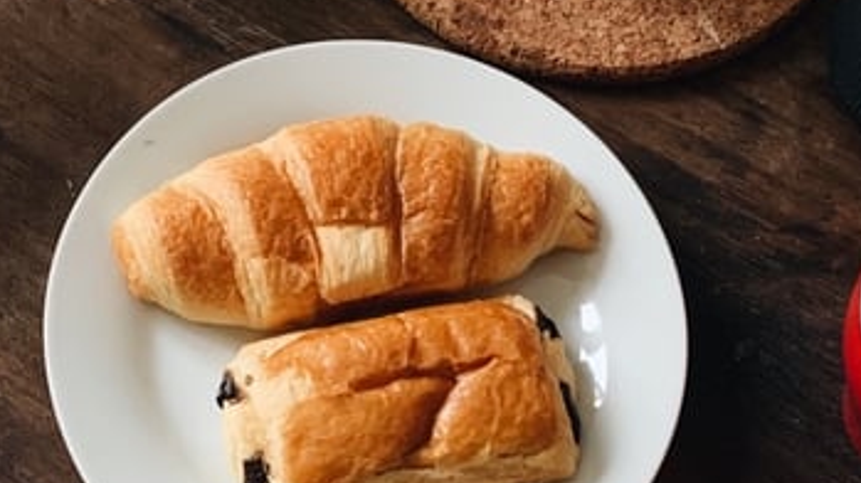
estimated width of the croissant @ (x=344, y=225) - 2 in.
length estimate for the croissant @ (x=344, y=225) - 5 in.
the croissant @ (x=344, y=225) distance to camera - 34 in.
